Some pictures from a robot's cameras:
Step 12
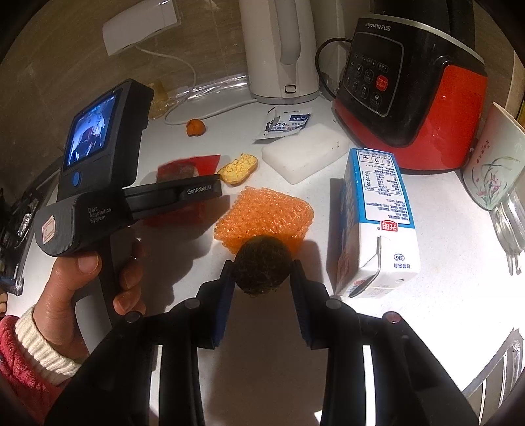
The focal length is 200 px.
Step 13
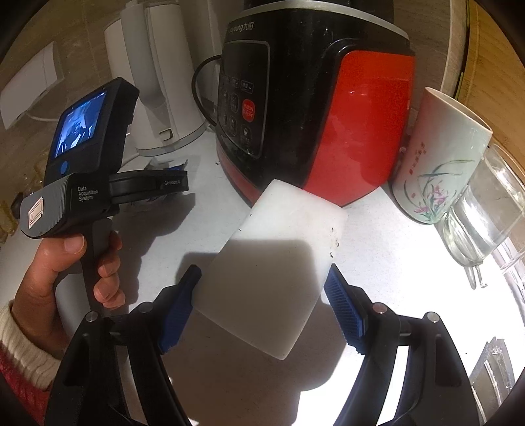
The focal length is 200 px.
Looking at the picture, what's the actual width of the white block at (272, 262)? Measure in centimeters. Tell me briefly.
Around 5.8 cm, I'd say.
